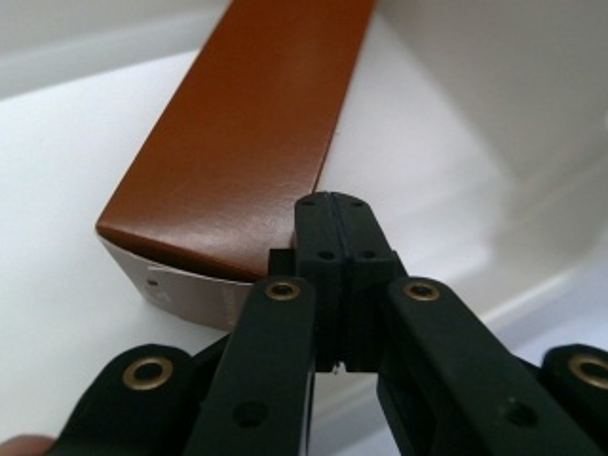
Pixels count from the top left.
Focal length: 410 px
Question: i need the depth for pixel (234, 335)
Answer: 6.3 cm

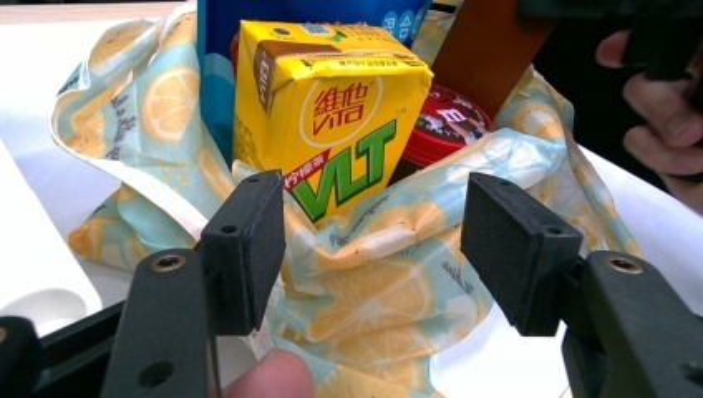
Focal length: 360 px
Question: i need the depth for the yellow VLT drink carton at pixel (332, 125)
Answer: 12.9 cm

